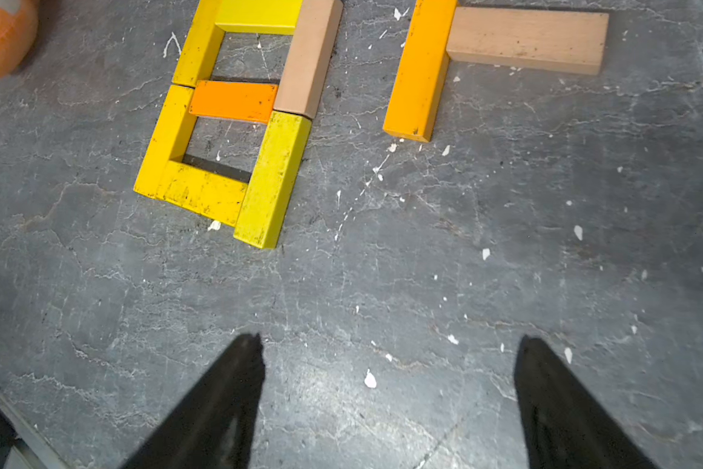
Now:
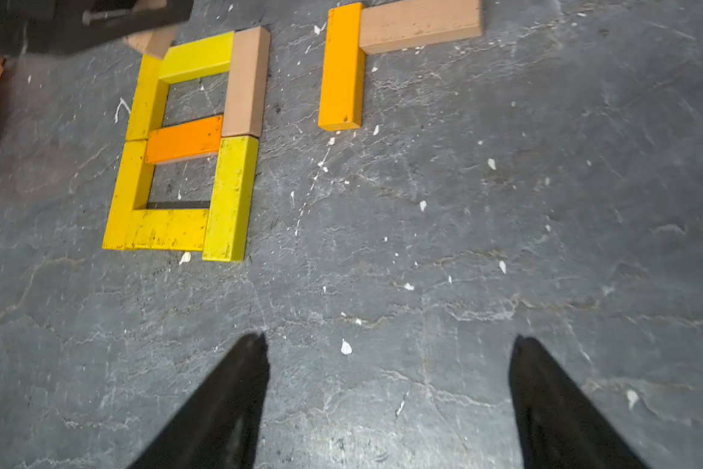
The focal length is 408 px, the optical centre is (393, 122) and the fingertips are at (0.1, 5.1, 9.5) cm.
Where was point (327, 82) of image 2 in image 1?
[402, 81]
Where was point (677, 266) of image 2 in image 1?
out of view
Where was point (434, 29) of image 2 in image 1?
[541, 54]
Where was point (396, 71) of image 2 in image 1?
[483, 88]
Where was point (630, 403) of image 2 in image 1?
out of view
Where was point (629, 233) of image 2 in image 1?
out of view
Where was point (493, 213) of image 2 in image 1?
[568, 290]
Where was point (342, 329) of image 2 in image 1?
[369, 359]
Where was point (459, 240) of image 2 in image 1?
[522, 308]
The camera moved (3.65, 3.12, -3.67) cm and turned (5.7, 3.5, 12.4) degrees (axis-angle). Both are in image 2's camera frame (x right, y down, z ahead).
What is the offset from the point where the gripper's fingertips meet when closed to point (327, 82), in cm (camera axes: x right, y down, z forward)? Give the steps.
In image 1: (402, 81)
Lens distortion: small
With the camera's turn undone = (402, 81) rotated by (-5.7, -3.5, -12.4) degrees = (373, 123)
Disparity in x = 373 − 327 = 46 px
Pixels from centre = 373 − 393 = -20 px
Depth = (focal length × move right − pixels from centre × move ahead) / disparity = (408 × 3.65 − (-20) × (-3.67)) / 46 = (1489.2 − 73.4) / 46 = 1415.8 / 46 = 30.8 cm
Right of the camera ≈ -5.0 cm
Down from the camera ≈ -2.8 cm
From the fingertips = (right, down, depth) − fingertips = (-5.0, -2.8, 30.8) − (0.1, 5.1, 9.5) = (-5.1, -7.9, 21.3) cm
Between the fingers? no
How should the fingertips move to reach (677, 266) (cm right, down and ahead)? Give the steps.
In image 1: out of view, so can't triangulate
Depth ≈ 20.6 cm
Right of the camera ≈ 14.4 cm
Down from the camera ≈ 6.8 cm
From the fingertips = (right, down, depth) − fingertips = (14.4, 6.8, 20.6) − (0.1, 5.1, 9.5) = (14.3, 1.7, 11.1) cm
Between the fingers? no
